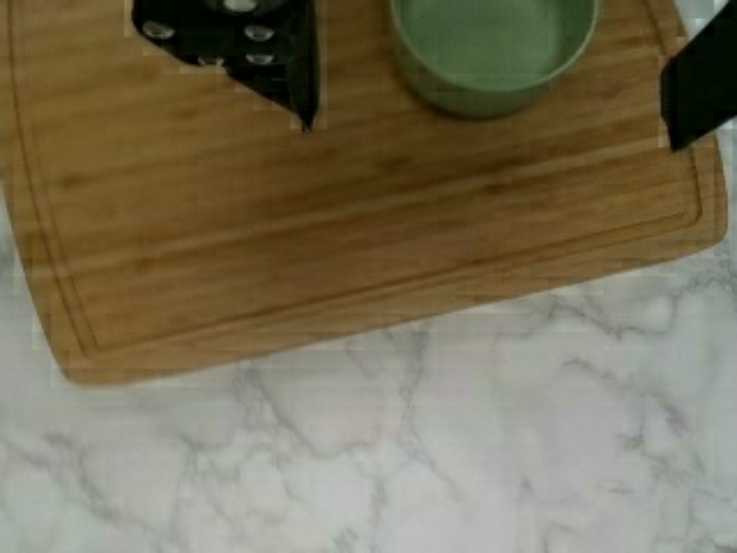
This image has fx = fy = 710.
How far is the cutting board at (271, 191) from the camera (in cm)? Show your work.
True size ~ 42.9 cm
Opposite edges: (5, 191), (724, 191)
Size in pixels = 724 - 5 = 719 px
Depth = focal length * true size / size in pixels = 710 * 42.9 / 719 = 42.4 cm
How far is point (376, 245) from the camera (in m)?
0.420
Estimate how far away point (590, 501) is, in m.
0.416
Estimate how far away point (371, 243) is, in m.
0.420
